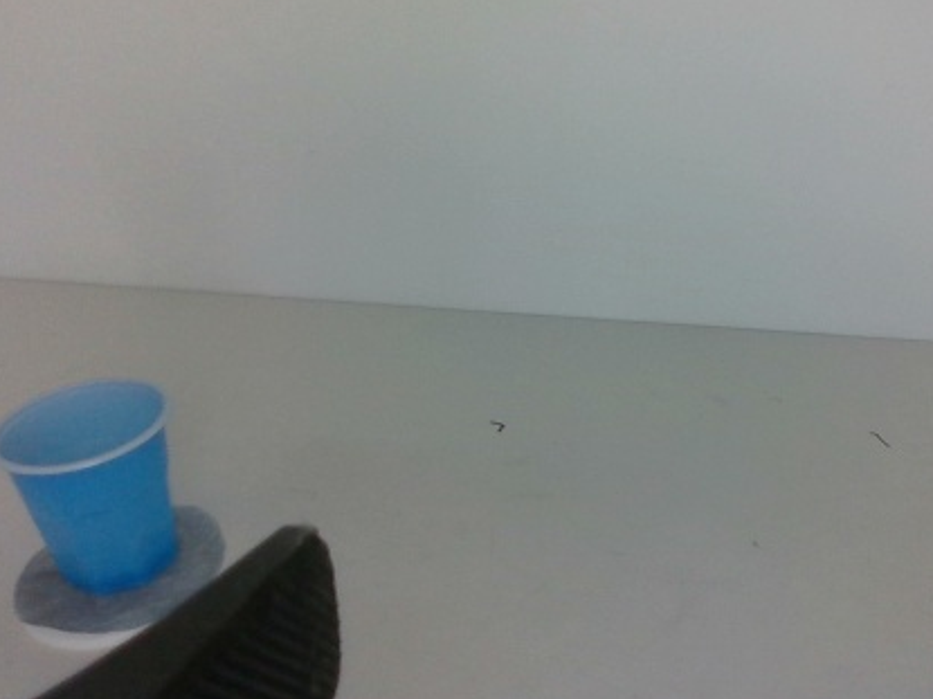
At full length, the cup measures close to 8 cm.
